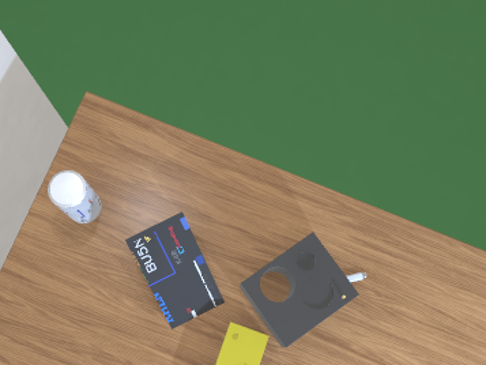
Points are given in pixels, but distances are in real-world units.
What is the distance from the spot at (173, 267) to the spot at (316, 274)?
20.4 cm
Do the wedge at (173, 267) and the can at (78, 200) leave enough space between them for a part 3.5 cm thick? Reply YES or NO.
YES
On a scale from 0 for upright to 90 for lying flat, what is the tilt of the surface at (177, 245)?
52 deg
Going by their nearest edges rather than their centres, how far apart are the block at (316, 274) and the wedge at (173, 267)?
3.0 cm
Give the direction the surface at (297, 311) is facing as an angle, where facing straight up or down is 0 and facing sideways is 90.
0 deg
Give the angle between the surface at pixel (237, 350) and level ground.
0 deg
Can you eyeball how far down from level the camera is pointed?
77 deg
